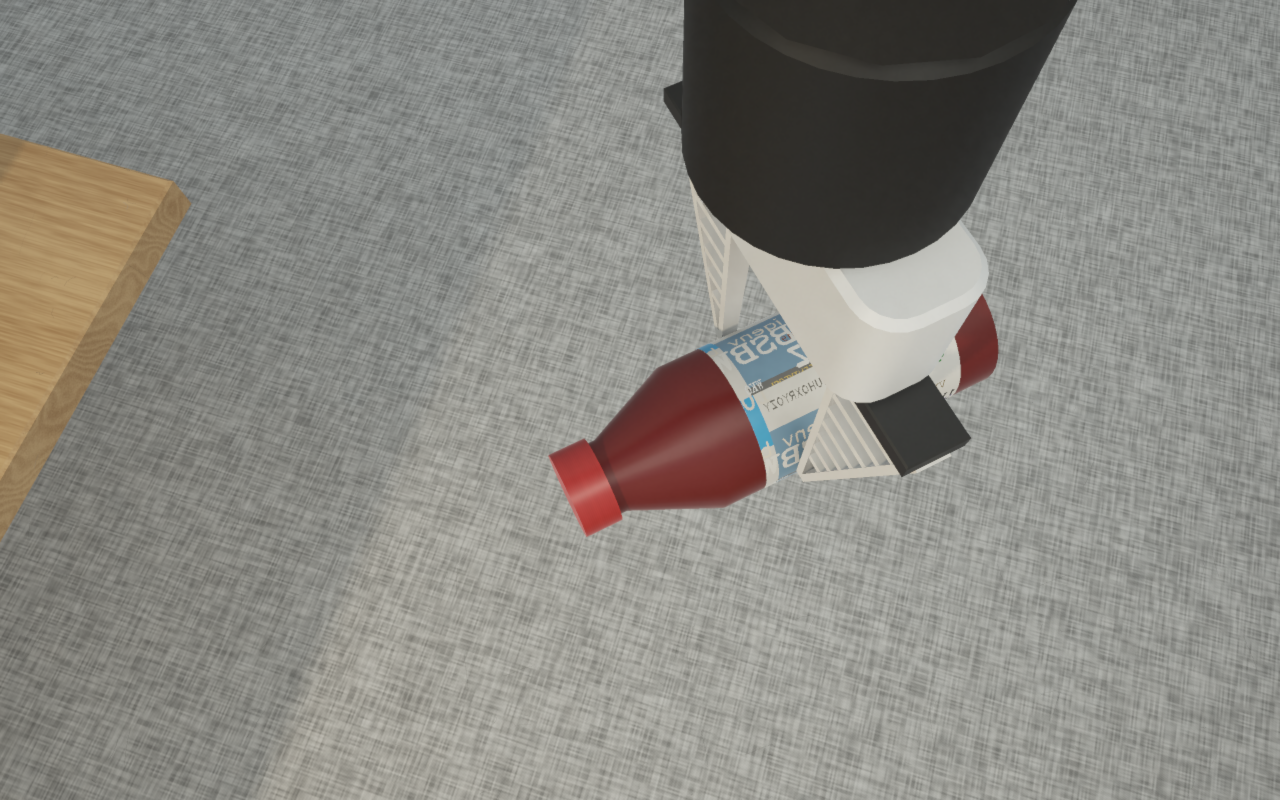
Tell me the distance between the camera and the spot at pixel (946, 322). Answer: Approx. 7.3 inches.
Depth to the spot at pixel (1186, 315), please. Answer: Approx. 48.7 inches.
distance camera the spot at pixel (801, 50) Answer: Approx. 5.3 inches.
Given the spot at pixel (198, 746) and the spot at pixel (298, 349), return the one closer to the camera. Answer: The spot at pixel (198, 746).
